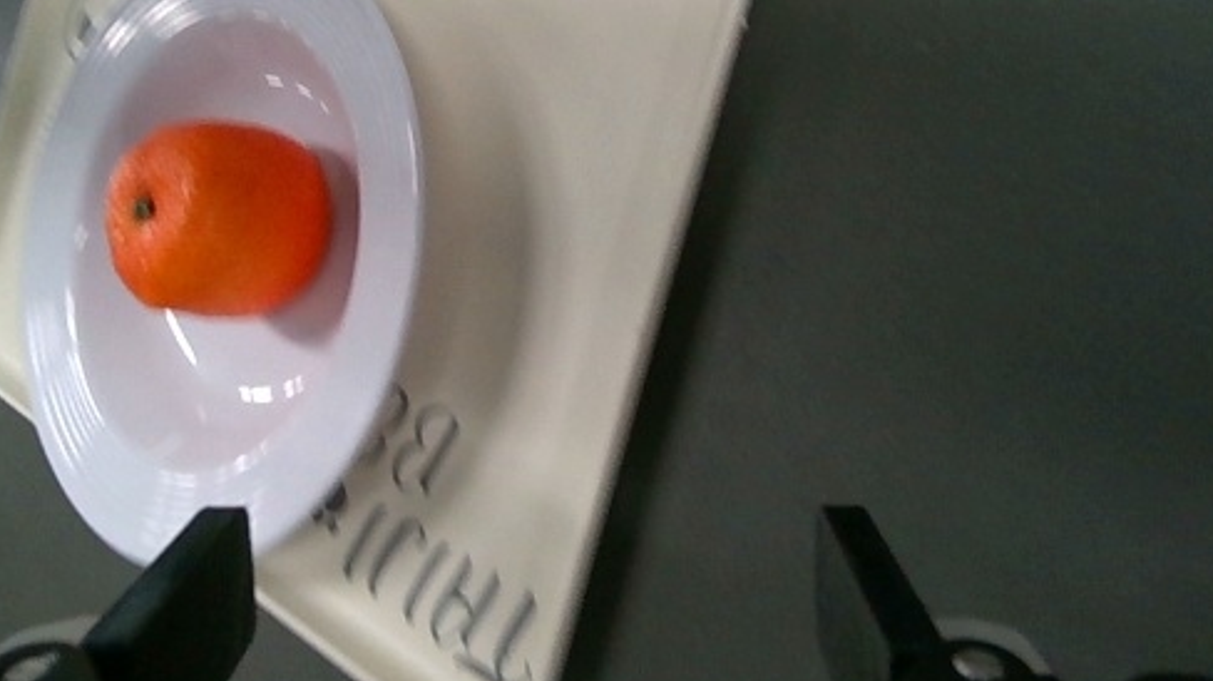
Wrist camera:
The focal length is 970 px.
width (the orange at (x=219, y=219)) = 7 cm
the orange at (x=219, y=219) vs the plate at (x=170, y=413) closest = The orange
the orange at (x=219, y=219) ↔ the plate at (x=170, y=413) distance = 12 cm
